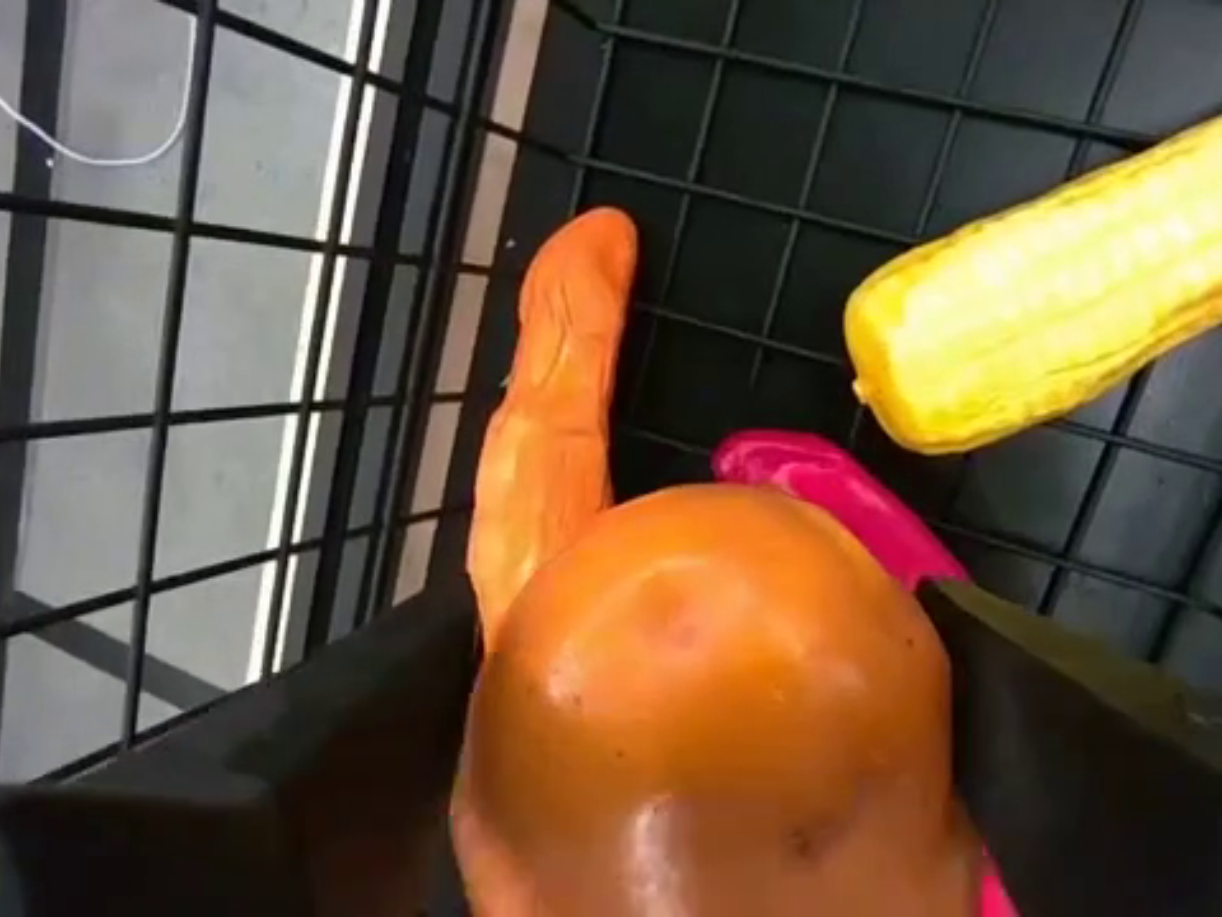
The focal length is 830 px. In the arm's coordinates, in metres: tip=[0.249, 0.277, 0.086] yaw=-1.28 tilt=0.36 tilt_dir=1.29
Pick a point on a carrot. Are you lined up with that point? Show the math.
Carrot: pixel (553, 393)
Where the gripper would land: (699, 609)
Error right in the picture ≈ -0.043 m
Error up in the picture ≈ 0.024 m
Picture right, in the arm's axes = (cos(yaw), sin(yaw)) = (cos(-1.28), sin(-1.28)) = (0.287, -0.958)
Picture up, in the arm's axes = (-sin(yaw), cos(yaw)) = (0.958, 0.287)
Move = error right × picture right + error up × picture up = -0.043 × (0.287, -0.958) + 0.024 × (0.958, 0.287) = (0.011, 0.048) m
New position = tip + move = (0.249, 0.277) + (0.011, 0.048) = (0.260, 0.325) m
Length of the move = √(0.011² + 0.048²) = 0.049 m
Lined up (within 0.02 m)? 0.049 ≥ 0.02, so no
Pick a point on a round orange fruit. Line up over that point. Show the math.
Round orange fruit: pixel (716, 701)
Where the gripper would land: (699, 609)
Error right in the picture ≈ 0.008 m
Error up in the picture ≈ 0.002 m
Picture right, in the arm's axes = (cos(yaw), sin(yaw)) = (cos(-1.28), sin(-1.28)) = (0.287, -0.958)
Picture up, in the arm's axes = (-sin(yaw), cos(yaw)) = (0.958, 0.287)
Move = error right × picture right + error up × picture up = 0.008 × (0.287, -0.958) + 0.002 × (0.958, 0.287) = (0.004, -0.007) m
New position = tip + move = (0.249, 0.277) + (0.004, -0.007) = (0.253, 0.270) m
Length of the move = √(0.004² + (-0.007)²) = 0.008 m
Lined up already (within 0.02 m)? 0.008 < 0.02, so yes
